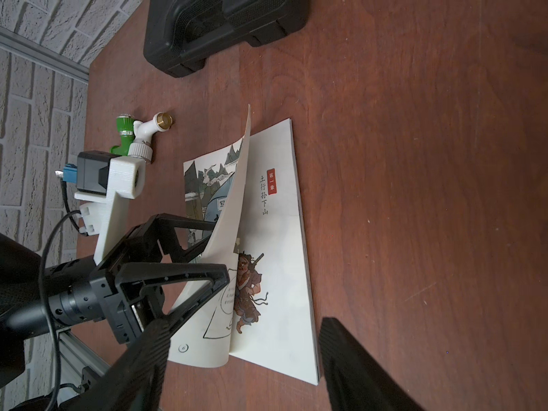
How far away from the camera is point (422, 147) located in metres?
0.187

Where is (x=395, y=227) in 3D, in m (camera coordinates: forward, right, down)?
(0.193, 0.093, 0.016)

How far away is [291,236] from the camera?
0.236 metres

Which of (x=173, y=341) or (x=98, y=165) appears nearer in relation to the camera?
(x=98, y=165)

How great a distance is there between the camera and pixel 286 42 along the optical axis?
257 millimetres

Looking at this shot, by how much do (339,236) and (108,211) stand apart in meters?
0.198

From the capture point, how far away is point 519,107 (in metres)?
0.163

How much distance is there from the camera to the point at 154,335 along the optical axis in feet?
0.259

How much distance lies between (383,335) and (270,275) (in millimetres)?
106

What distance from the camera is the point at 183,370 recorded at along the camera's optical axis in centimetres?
30.7

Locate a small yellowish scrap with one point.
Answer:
(236, 243)

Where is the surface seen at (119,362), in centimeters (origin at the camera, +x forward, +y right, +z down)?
(6.5, -4.7, 4.4)

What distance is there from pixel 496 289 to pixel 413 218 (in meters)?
0.058

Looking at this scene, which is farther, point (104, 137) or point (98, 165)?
point (104, 137)

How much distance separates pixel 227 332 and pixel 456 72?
0.284 metres

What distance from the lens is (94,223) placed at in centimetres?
18.6

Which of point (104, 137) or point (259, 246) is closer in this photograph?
point (259, 246)

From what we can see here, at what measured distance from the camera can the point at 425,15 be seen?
19.1cm
